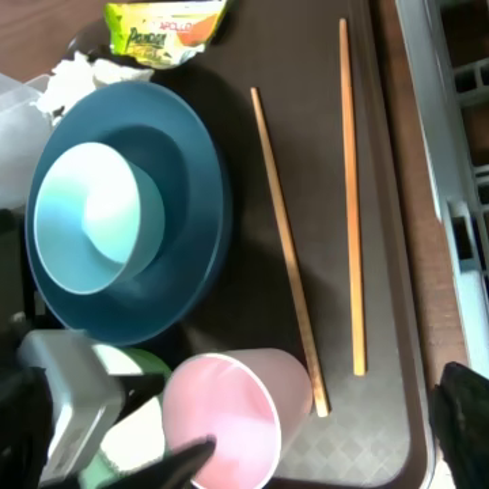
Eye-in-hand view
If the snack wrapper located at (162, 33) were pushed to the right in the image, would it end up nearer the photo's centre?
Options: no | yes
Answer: yes
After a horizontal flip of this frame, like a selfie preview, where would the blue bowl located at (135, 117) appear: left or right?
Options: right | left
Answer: right
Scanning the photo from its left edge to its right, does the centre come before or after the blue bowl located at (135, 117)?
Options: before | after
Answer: after
